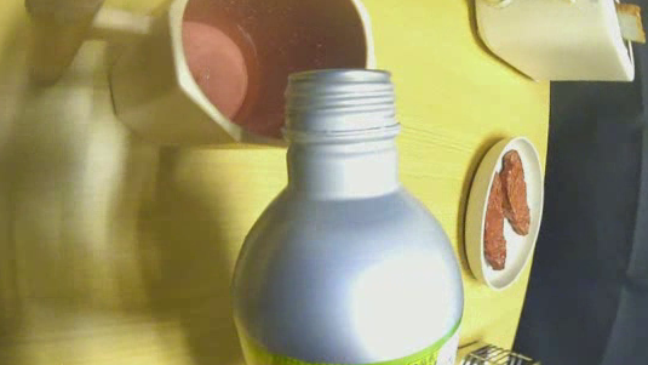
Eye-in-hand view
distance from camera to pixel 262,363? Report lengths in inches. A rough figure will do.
I'd estimate 3 inches.
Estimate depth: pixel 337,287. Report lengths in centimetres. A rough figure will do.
Its depth is about 8 centimetres.
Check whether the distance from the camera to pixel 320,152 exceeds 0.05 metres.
Yes
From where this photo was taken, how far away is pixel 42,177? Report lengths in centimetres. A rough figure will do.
Maybe 17 centimetres.
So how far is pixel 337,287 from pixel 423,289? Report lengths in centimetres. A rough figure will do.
Somewhere around 2 centimetres.
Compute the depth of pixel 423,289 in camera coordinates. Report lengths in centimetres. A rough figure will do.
It's about 8 centimetres away.
